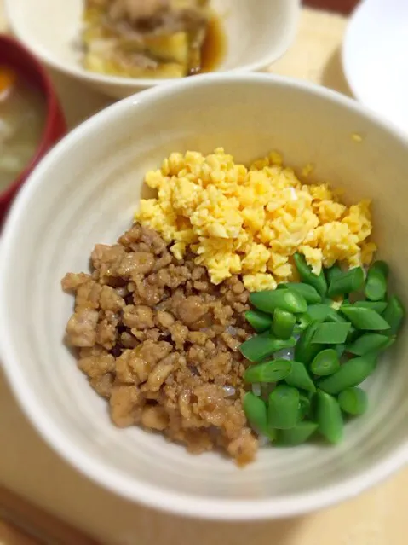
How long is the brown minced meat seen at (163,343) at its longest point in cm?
9.2
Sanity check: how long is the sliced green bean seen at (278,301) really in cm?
2.0
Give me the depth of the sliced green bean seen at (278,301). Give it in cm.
29.9
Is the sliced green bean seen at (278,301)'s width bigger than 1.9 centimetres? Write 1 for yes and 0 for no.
0
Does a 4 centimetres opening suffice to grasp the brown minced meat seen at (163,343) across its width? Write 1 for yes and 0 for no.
0
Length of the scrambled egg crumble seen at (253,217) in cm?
8.6
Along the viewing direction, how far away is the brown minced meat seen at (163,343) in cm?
30.2
